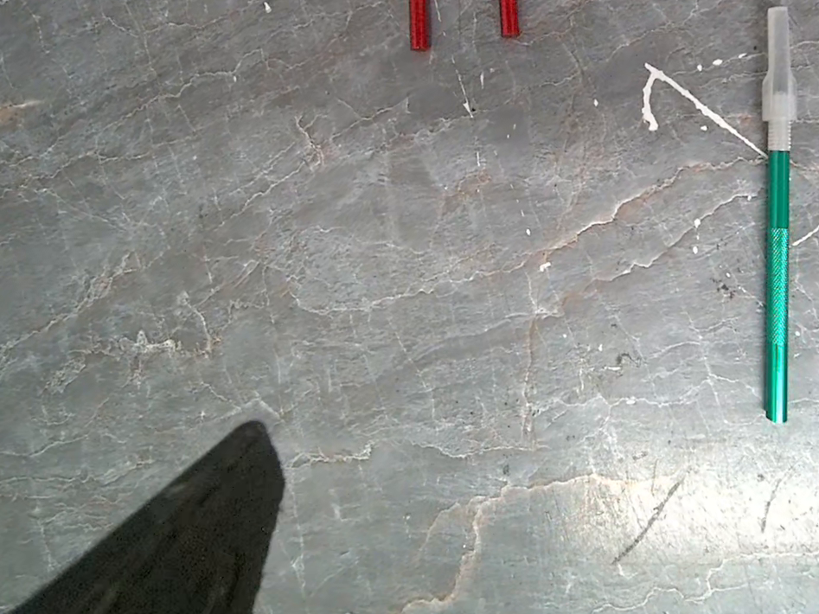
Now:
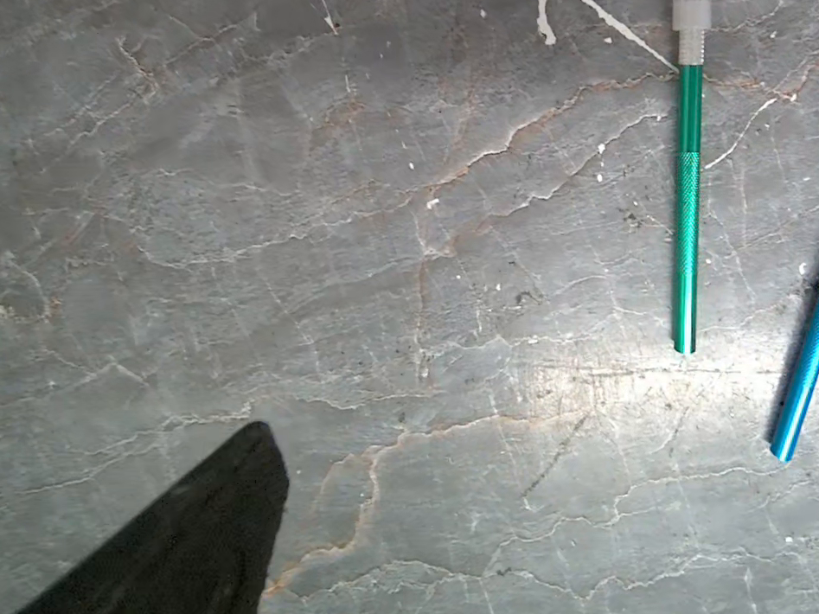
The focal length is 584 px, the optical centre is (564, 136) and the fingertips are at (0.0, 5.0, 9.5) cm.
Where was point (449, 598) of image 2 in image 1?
out of view
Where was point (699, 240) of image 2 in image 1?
[788, 312]
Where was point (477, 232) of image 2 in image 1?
[583, 294]
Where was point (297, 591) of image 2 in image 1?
out of view
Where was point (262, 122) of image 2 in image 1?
[405, 189]
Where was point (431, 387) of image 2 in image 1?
[535, 441]
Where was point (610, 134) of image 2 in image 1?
[705, 210]
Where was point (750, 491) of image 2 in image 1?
out of view
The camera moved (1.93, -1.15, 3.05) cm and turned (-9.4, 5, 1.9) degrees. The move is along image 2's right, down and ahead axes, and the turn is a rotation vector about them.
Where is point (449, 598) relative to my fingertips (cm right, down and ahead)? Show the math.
Match in image 1: out of view, so can't triangulate
Depth by eye: about 21.9 cm
Right of the camera: about -4.3 cm
Down from the camera: about 16.3 cm
From the fingertips = (right, down, depth) - fingertips = (-4.3, 16.3, 21.9) - (0.0, 5.0, 9.5) = (-4.3, 11.3, 12.4) cm
Between the fingers? no
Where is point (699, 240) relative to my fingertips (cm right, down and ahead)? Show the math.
Match in image 1: (788, 312)
Lens distortion: small, but non-square pixels can throw off triangulation
Depth by eye: about 20.5 cm
Right of the camera: about 4.7 cm
Down from the camera: about 3.4 cm
From the fingertips = (right, down, depth) - fingertips = (4.7, 3.4, 20.5) - (0.0, 5.0, 9.5) = (4.7, -1.6, 11.0) cm
Between the fingers? no
